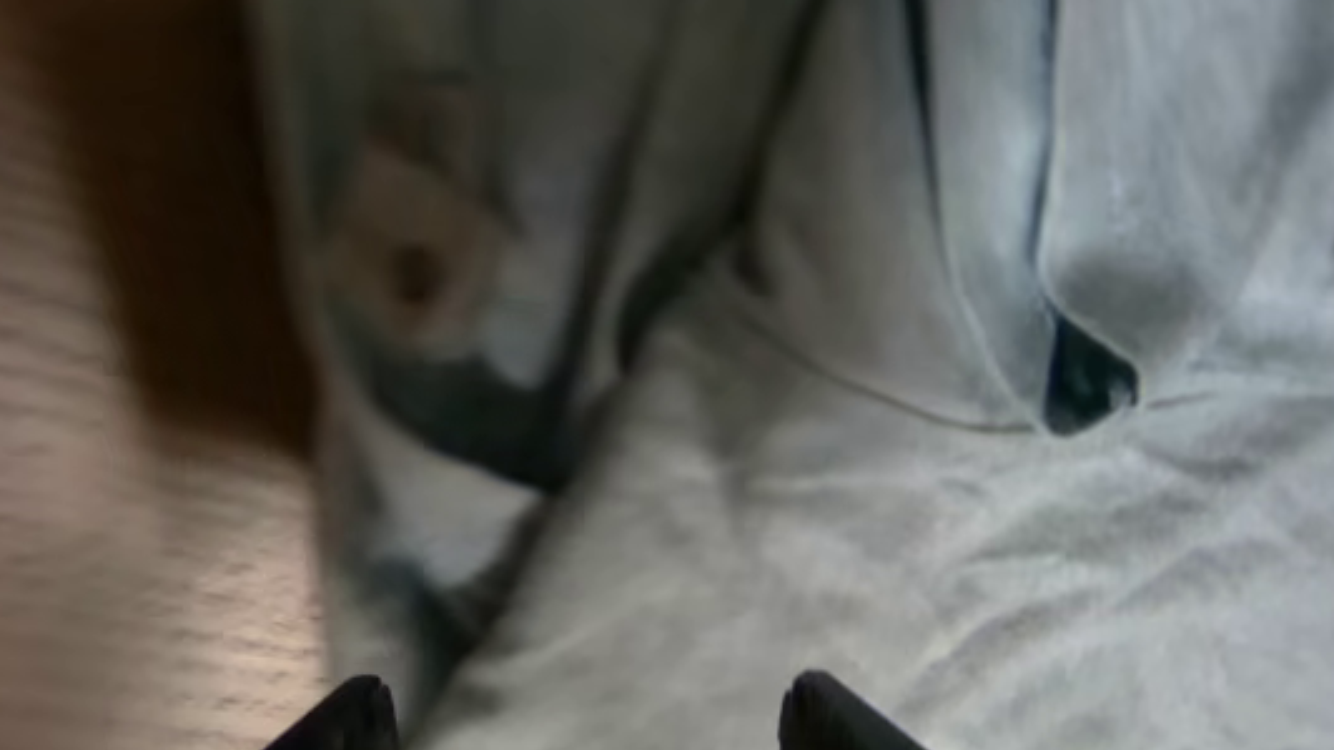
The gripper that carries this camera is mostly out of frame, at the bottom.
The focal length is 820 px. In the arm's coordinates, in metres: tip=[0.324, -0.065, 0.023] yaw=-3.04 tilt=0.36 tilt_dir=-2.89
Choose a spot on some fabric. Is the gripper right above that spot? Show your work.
Fabric: at (893, 405)
Where the gripper would land: (506, 562)
Error right in the picture ≈ 0.068 m
Error up in the picture ≈ 0.018 m
Picture right, in the arm's axes = (cos(yaw), sin(yaw)) = (cos(-3.04), sin(-3.04)) = (-0.995, -0.101)
Picture up, in the arm's axes = (-sin(yaw), cos(yaw)) = (0.101, -0.995)
Move = error right * picture right + error up * picture up = 0.068 * (-0.995, -0.101) + 0.018 * (0.101, -0.995) = (-0.066, -0.025) m
Target = tip + move = (0.324, -0.065) + (-0.066, -0.025) = (0.258, -0.090) m
Length of the move = sqrt((-0.066)^2 + (-0.025)^2) = 0.071 m
Lined up (within 0.02 m)? 0.071 >= 0.02, so no
